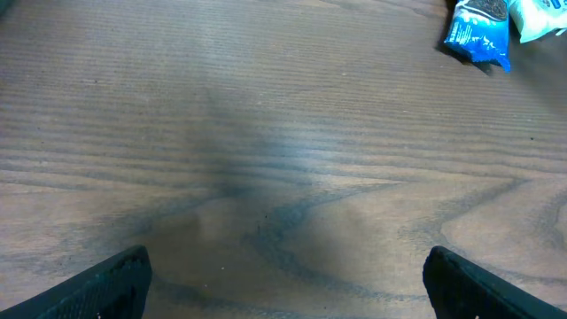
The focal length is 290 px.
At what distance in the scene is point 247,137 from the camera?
0.663 ft

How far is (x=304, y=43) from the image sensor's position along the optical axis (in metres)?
0.249

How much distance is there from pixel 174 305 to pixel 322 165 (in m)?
0.124

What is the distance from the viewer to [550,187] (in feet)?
0.748

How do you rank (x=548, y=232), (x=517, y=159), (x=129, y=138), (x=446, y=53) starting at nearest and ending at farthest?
1. (x=129, y=138)
2. (x=548, y=232)
3. (x=517, y=159)
4. (x=446, y=53)

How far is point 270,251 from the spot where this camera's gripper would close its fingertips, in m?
0.081

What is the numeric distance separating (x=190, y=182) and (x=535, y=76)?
338 mm

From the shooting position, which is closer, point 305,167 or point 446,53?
point 305,167

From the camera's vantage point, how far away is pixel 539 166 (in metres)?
0.235

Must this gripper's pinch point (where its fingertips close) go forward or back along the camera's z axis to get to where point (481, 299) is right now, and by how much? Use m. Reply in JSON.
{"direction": "back", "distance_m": 0.026}

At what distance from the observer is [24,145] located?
17.5 centimetres

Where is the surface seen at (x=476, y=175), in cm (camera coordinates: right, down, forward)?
(14.8, 1.2, 22.1)

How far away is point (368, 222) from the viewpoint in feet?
0.626

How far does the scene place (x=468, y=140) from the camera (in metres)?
0.234

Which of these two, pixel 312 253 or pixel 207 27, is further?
pixel 207 27

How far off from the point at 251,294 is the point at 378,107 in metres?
0.168

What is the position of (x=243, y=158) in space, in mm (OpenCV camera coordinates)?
(-29, -2, 195)

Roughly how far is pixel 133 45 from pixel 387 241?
0.234 metres

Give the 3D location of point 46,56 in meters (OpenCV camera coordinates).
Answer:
(-0.171, -0.074, 0.203)

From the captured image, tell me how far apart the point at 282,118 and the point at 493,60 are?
20.6cm

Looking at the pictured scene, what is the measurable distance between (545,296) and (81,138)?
32.1 centimetres

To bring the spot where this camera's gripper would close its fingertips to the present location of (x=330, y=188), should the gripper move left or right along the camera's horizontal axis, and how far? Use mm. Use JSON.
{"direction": "right", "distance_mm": 32}

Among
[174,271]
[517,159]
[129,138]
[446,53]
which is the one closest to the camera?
[174,271]

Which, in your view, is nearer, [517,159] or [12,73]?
[12,73]

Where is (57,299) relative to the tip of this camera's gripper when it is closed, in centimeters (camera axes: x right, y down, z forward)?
(-4.8, -0.4, -3.4)

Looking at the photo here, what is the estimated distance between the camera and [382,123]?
22.7 centimetres

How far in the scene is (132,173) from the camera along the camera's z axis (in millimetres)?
179
